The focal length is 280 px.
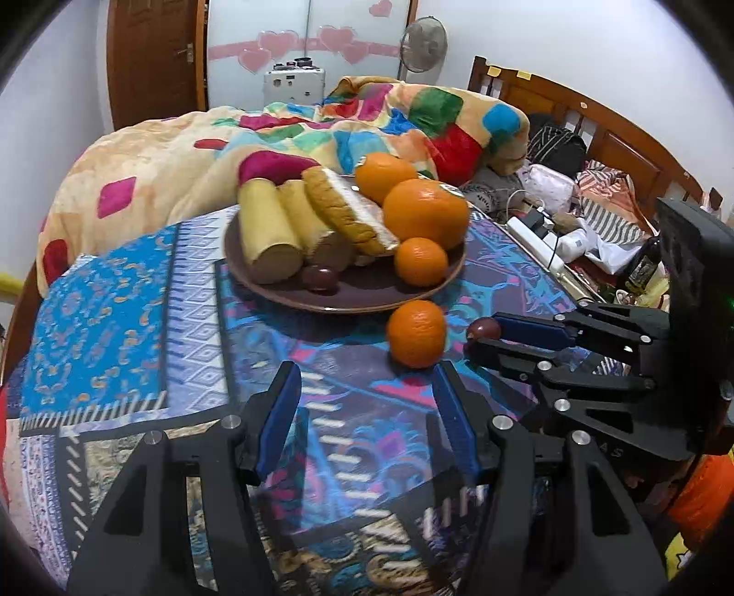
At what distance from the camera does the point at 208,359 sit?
0.148 m

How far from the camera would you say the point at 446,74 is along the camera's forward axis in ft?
4.612

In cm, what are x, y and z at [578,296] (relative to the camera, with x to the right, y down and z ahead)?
(46.0, 0.3, 49.3)

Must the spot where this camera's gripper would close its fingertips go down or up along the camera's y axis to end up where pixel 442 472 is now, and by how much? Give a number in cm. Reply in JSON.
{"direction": "down", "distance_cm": 5.1}

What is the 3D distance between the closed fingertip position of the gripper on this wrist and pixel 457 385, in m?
0.048

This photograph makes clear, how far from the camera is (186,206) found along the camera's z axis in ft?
1.205

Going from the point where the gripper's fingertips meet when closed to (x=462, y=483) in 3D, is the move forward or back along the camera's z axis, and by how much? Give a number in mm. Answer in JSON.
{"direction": "back", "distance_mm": 22}

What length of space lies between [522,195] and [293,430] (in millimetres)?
857

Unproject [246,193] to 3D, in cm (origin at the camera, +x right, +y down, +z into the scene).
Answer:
(-9.8, -8.2, 20.1)

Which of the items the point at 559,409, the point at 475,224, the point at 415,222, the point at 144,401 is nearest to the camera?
the point at 559,409

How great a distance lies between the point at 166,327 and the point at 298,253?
0.110m

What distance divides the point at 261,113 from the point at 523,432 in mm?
1083

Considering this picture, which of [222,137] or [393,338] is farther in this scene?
[222,137]

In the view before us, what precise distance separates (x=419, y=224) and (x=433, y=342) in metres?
0.083

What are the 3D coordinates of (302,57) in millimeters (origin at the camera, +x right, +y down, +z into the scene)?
(-450, -1617, 1368)

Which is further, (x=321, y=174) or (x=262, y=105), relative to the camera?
(x=262, y=105)

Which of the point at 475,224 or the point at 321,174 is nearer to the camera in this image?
the point at 321,174

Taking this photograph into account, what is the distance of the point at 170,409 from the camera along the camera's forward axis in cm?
12.1

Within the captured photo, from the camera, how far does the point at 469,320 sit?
0.188m

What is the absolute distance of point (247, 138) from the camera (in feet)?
1.423

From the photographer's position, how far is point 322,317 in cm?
17.8

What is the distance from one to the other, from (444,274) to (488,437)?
123 millimetres

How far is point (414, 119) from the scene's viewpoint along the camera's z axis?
2.141 ft

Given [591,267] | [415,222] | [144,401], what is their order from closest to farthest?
[144,401] < [415,222] < [591,267]

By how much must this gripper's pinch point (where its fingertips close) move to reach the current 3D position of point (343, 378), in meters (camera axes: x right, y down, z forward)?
(-0.013, 0.011, 0.018)

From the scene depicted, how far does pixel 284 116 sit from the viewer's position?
0.785 meters

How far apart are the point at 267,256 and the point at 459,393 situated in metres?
0.127
